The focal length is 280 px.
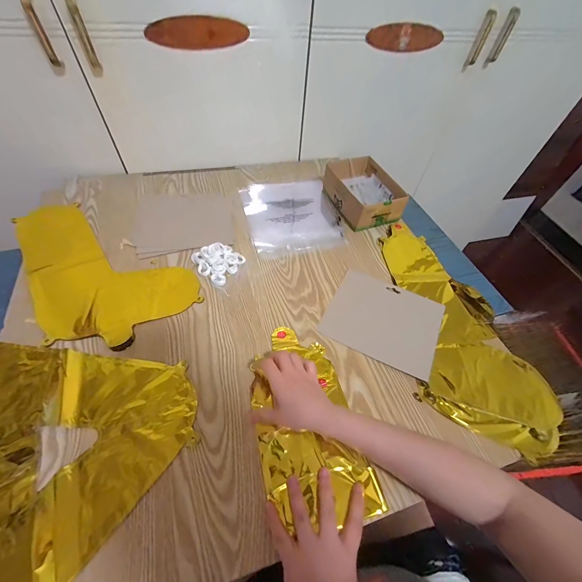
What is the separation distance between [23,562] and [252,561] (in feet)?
0.776

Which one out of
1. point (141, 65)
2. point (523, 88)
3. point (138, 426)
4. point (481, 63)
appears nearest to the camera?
point (138, 426)

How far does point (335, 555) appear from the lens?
0.999 feet

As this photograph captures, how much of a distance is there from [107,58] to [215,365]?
0.637m

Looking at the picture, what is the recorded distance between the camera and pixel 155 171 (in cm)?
74.1

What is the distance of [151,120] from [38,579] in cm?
78.8

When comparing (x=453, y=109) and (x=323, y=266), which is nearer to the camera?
(x=323, y=266)

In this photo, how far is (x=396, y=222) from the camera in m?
0.669

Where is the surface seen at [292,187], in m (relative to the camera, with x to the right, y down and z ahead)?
(0.004, -0.270, 0.737)

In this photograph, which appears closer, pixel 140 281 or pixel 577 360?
pixel 140 281

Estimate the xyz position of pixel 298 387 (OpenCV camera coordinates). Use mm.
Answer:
(10, 130, 377)

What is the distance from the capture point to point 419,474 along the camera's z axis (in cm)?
31.1

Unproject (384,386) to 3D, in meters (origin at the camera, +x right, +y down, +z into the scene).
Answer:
(0.146, 0.149, 0.437)

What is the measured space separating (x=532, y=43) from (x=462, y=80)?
0.566 feet

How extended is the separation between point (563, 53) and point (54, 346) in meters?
1.061

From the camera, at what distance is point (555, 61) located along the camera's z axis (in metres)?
0.570

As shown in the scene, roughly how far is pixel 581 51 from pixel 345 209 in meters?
0.489

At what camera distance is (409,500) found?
35.2cm

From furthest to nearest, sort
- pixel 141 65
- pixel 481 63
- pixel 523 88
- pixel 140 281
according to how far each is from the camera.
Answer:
pixel 481 63, pixel 523 88, pixel 141 65, pixel 140 281

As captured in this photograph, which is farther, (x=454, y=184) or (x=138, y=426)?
(x=454, y=184)

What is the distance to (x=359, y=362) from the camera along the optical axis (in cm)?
45.6

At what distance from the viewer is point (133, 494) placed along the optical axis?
0.336 m

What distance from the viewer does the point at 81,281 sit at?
1.685 feet
